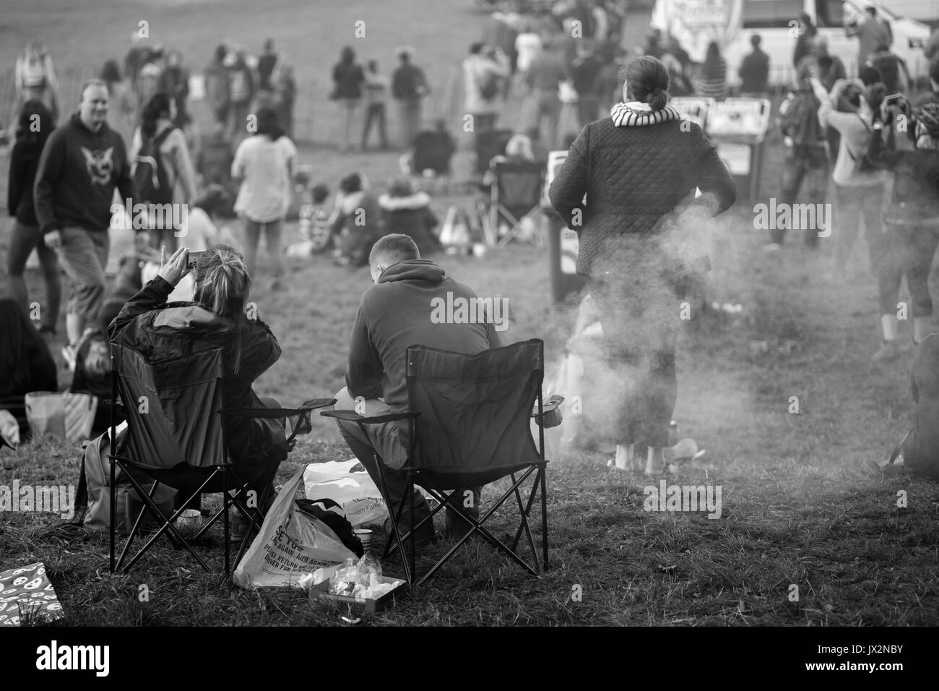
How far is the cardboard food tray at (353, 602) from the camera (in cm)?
379.5
